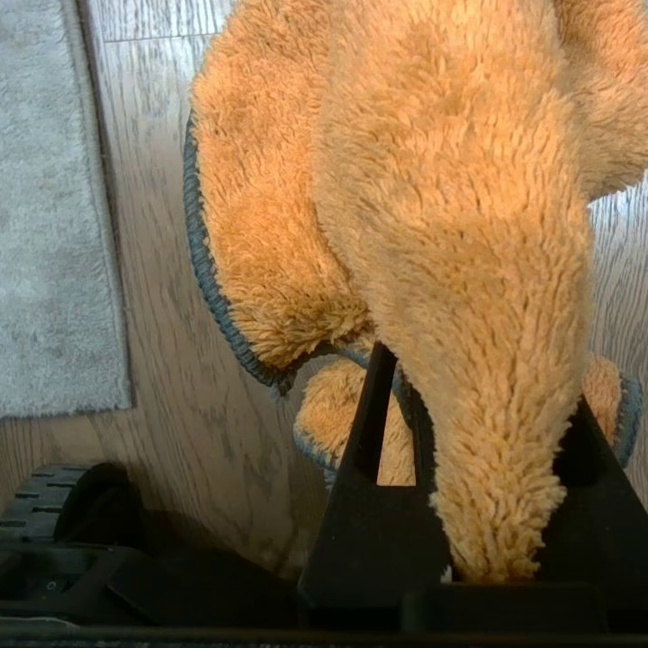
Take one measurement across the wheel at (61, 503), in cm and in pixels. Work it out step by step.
True span ≈ 11.6 cm
Opposite edges: (11, 503), (137, 503)
Span in pixels = 137 − 11 = 126 px
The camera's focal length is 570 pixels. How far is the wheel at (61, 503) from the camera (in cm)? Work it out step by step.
Depth = focal length × true span ÷ span in pixels = 570 × 11.6 ÷ 126 = 52.5 cm
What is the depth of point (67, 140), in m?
0.508
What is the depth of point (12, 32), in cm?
49.5
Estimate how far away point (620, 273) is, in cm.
53.1
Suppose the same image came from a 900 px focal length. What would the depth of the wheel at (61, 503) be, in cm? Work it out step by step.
Depth = focal length × true span ÷ span in pixels = 900 × 11.6 ÷ 126 = 82.9 cm
